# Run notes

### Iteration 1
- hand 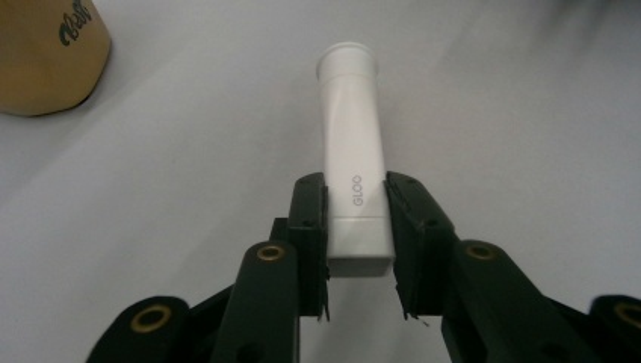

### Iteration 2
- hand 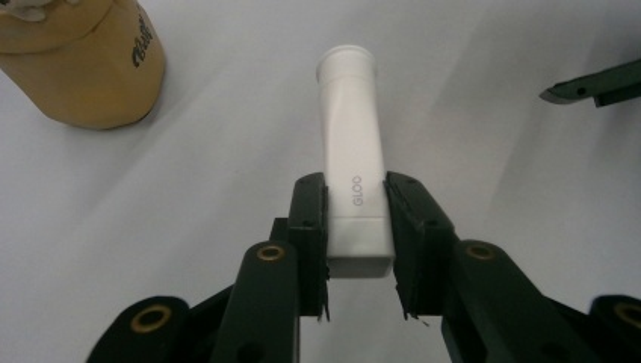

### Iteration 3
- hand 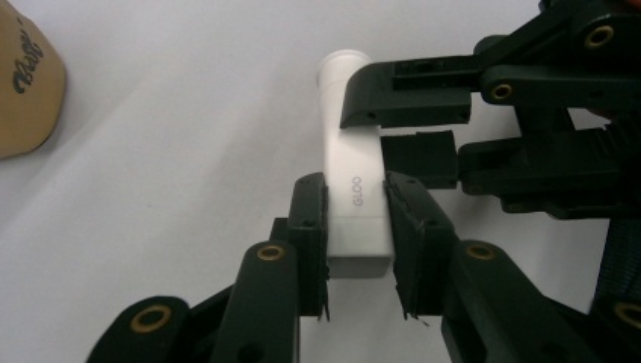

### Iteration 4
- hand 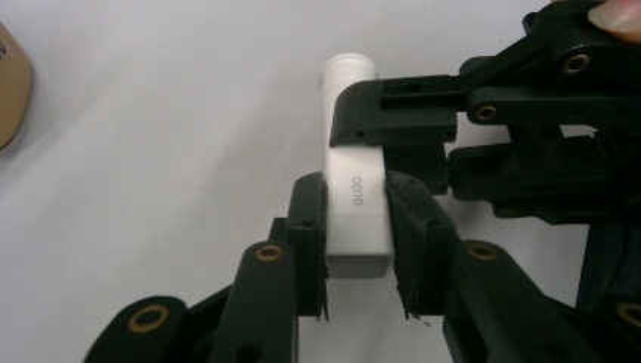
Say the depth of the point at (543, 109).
approximately 3.6 in
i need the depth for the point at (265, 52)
approximately 8.5 in
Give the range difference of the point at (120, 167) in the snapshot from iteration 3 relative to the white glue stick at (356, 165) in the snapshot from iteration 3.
approximately 3.6 in
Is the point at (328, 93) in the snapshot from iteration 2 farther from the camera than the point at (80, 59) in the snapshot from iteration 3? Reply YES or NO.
NO
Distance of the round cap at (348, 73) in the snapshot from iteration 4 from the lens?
approximately 4.4 in
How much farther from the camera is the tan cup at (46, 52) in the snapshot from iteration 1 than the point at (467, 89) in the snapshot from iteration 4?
2.4 in
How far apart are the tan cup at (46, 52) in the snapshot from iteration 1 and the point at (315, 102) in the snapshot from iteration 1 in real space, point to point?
approximately 5.3 in
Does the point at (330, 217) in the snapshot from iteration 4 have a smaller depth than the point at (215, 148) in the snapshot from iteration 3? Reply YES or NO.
YES
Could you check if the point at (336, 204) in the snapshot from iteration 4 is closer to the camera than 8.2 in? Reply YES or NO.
YES
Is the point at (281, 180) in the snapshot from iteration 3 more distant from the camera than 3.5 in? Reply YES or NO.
YES
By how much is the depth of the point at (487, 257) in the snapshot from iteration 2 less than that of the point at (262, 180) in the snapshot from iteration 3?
4.7 in
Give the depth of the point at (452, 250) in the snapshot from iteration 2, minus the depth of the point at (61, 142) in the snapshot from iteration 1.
-4.2 in
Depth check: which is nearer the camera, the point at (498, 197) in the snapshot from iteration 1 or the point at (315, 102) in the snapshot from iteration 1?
the point at (498, 197) in the snapshot from iteration 1
